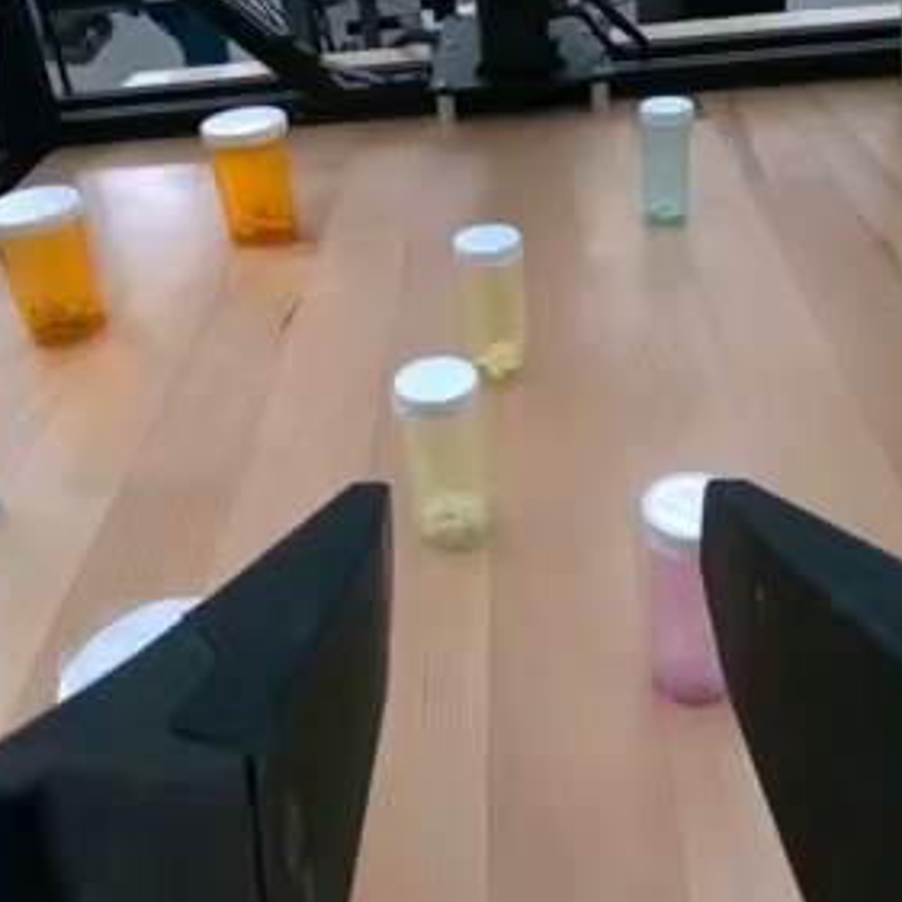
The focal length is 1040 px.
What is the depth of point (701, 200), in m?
0.568
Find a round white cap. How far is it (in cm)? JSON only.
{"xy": [33, 210], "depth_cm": 47.4}
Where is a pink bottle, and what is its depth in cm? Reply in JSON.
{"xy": [682, 627], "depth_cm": 26.8}
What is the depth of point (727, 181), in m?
0.586
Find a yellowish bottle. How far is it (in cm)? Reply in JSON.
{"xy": [489, 245], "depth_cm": 40.4}
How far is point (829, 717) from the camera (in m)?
0.080
